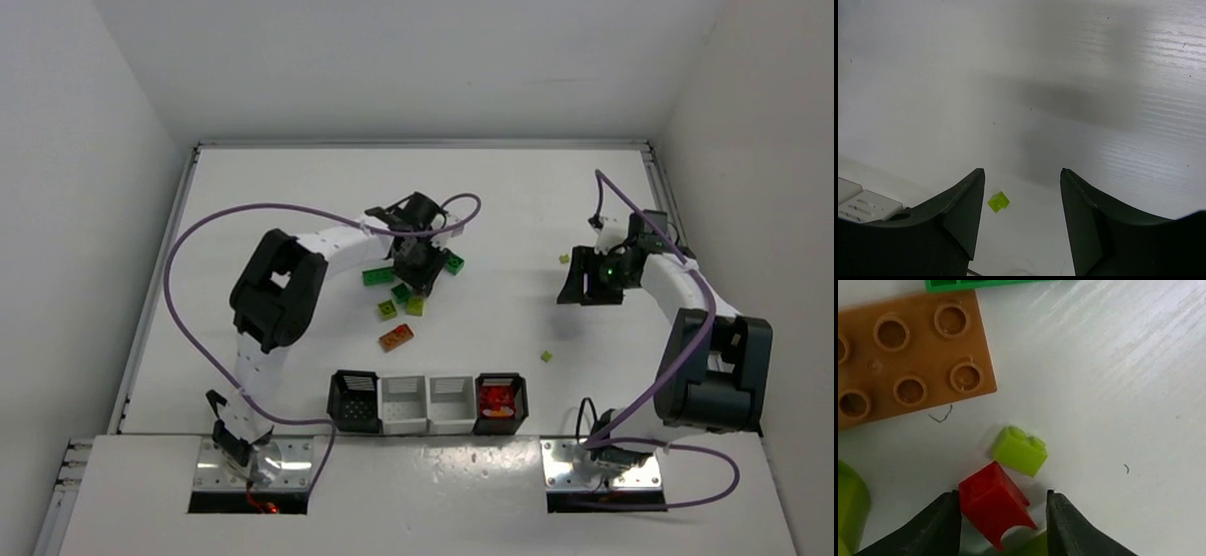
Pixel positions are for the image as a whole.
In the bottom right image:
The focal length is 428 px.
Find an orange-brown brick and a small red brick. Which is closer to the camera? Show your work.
Orange-brown brick: at (864, 379), depth ≈ 11.7 cm
Small red brick: at (993, 502), depth ≈ 14.0 cm
Depths: 11.7 < 14.0
Closer to the camera: orange-brown brick
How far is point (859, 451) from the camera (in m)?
0.137
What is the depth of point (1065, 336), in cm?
13.1
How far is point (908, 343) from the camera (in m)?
0.115
